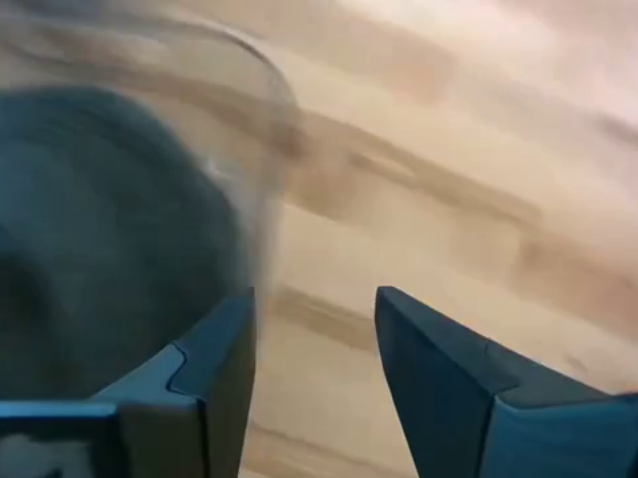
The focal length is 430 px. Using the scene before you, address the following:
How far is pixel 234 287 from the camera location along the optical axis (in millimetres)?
242

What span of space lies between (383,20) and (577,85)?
134 mm

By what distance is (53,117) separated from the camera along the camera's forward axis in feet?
0.781

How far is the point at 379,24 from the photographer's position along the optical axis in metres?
0.278

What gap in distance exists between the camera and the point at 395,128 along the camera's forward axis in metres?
0.270

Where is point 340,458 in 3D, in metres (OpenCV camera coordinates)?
(0.012, 0.121, 0.238)

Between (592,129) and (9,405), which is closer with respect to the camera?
(9,405)

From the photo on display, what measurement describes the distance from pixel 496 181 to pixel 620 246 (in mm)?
88

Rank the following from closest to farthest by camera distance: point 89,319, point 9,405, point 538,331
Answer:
point 9,405 → point 89,319 → point 538,331

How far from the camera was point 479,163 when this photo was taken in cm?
27.6

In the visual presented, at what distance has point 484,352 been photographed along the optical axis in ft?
0.242

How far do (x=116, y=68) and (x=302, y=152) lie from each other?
0.399 feet

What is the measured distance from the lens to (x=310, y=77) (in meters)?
0.266

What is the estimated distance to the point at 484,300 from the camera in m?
0.264

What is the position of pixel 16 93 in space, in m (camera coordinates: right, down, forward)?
(-0.176, -0.085, 0.236)

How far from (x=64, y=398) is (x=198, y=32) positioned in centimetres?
22.5

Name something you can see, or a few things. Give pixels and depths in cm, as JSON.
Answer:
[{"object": "hat", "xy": [35, 239], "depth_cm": 22.8}]

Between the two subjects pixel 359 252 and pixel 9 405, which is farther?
pixel 359 252
